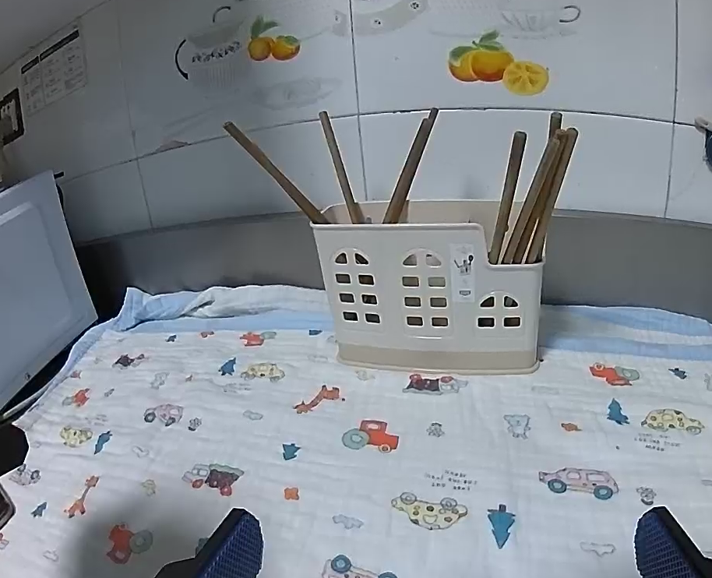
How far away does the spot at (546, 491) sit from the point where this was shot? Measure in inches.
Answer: 11.2 inches
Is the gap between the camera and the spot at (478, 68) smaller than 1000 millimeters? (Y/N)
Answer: Y
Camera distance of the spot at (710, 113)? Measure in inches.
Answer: 14.8 inches
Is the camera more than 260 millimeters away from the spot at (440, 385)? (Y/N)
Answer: Y
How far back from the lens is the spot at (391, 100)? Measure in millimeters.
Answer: 490 millimeters
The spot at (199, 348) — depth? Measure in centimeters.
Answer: 54.3 centimeters
